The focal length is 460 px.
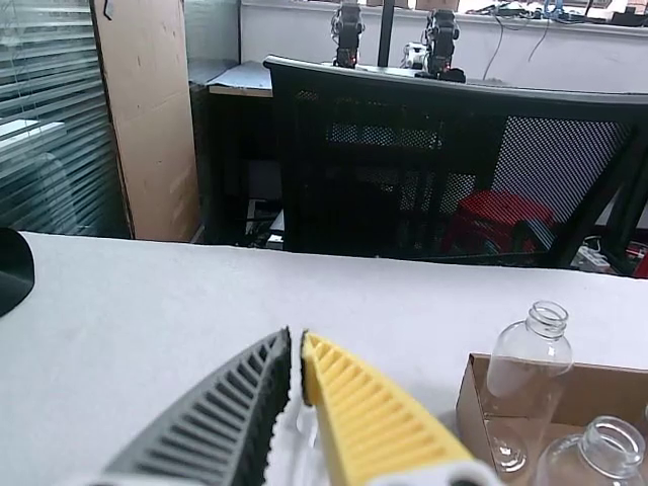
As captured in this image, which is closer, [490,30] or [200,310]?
[200,310]

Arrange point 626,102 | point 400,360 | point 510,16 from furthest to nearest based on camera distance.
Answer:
point 510,16
point 626,102
point 400,360

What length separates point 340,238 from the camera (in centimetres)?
81.8

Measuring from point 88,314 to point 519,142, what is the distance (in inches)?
24.08

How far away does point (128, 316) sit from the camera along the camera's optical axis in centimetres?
45.6

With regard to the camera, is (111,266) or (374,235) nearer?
(111,266)

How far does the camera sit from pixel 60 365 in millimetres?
394

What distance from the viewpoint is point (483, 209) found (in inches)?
29.78

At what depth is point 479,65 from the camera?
2058 millimetres

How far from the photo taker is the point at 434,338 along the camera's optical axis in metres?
0.446

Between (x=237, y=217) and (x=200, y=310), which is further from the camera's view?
(x=237, y=217)

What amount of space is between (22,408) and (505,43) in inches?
85.97

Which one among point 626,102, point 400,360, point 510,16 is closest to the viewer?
point 400,360

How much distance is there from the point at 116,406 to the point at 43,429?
5.1 cm

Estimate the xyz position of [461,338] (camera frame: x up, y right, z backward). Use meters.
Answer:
(-0.093, 0.132, -0.447)

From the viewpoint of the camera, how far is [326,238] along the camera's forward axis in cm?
81.5

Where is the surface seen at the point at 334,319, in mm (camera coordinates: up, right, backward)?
(-77, 8, -465)

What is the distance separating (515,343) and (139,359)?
0.309 meters

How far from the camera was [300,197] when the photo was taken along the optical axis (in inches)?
30.61

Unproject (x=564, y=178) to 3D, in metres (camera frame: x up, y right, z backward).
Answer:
(0.101, 0.368, -0.709)

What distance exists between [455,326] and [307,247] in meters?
0.410

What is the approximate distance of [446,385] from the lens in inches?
15.48

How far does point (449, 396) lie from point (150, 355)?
26.2 centimetres
